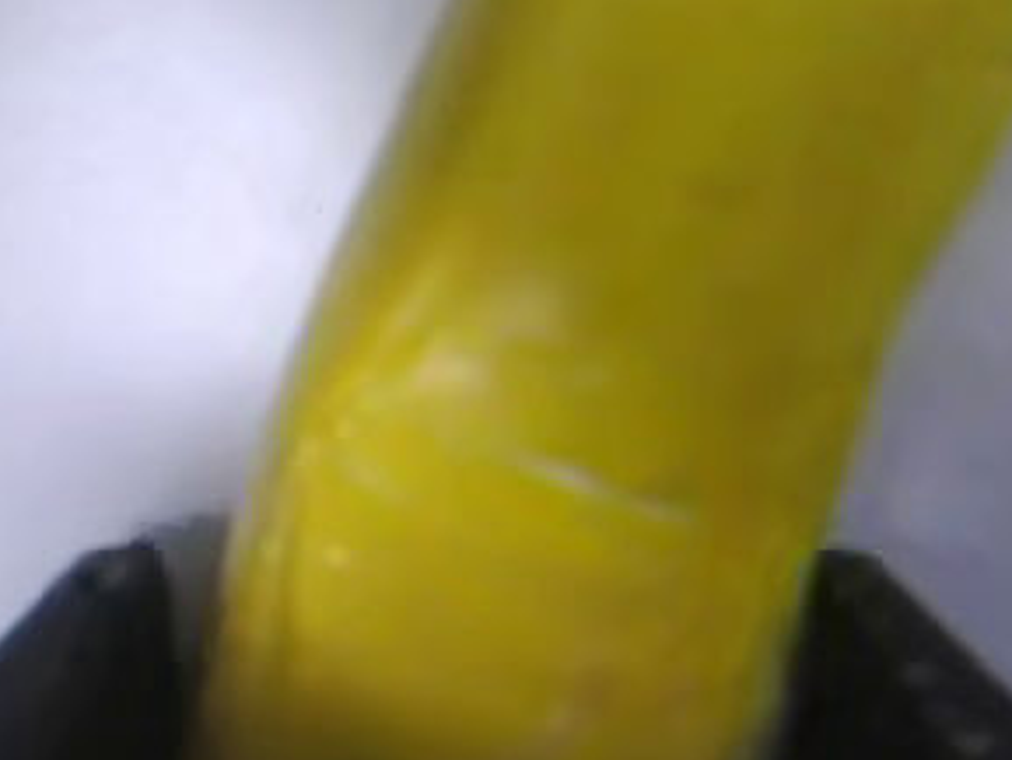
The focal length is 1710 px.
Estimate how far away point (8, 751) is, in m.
0.09
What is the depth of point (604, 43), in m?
0.10
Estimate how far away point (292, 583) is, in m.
0.10
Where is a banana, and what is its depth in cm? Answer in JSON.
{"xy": [716, 131], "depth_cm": 10.2}
